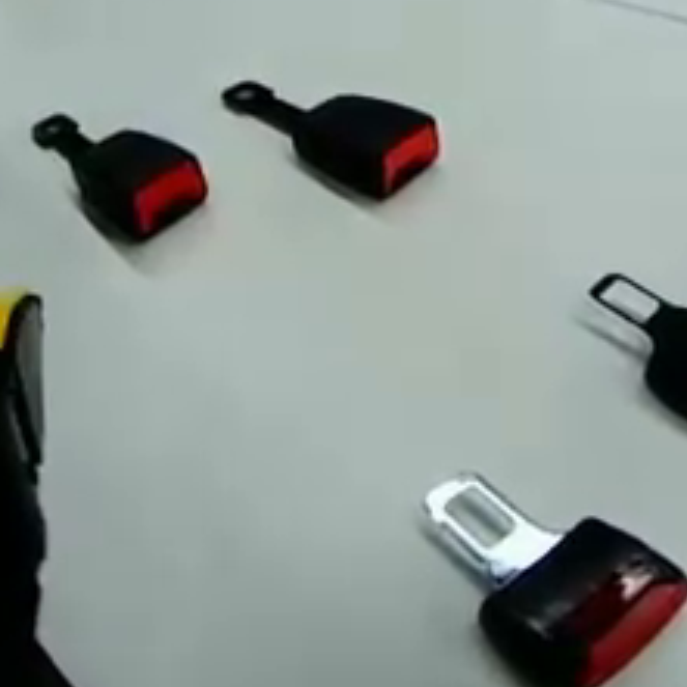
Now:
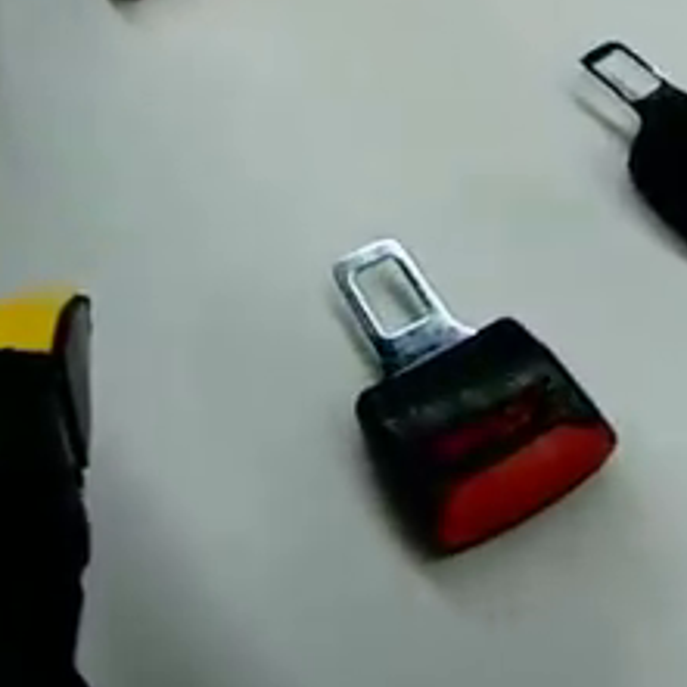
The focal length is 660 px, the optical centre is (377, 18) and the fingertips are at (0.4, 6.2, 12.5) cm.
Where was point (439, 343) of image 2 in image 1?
[534, 550]
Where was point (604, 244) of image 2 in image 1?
[637, 442]
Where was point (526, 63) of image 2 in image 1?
[536, 298]
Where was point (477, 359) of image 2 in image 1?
[575, 556]
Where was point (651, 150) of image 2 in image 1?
[663, 362]
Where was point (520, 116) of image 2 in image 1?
[541, 347]
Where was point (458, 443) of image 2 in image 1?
[579, 622]
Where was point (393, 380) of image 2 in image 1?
[507, 588]
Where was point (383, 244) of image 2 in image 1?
[464, 478]
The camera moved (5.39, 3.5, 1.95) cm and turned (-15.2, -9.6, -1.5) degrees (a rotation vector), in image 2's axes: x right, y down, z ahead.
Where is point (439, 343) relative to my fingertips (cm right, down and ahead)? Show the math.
Same point in image 1: (534, 550)
Lens distortion: too large to triangulate
Depth: about 15.9 cm
Right of the camera: about 1.7 cm
Down from the camera: about 8.6 cm
From the fingertips = (right, down, depth) - fingertips = (1.7, 8.6, 15.9) - (0.4, 6.2, 12.5) = (1.3, 2.4, 3.4) cm
Would the fingertips close on that exact spot? no
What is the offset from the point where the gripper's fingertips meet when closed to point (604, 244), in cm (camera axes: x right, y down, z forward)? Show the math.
Same point in image 1: (637, 442)
Lens distortion: too large to triangulate
Depth: about 18.4 cm
Right of the camera: about 6.9 cm
Down from the camera: about 6.9 cm
From the fingertips = (right, down, depth) - fingertips = (6.9, 6.9, 18.4) - (0.4, 6.2, 12.5) = (6.5, 0.7, 5.9) cm
Would the fingertips close on that exact spot? no
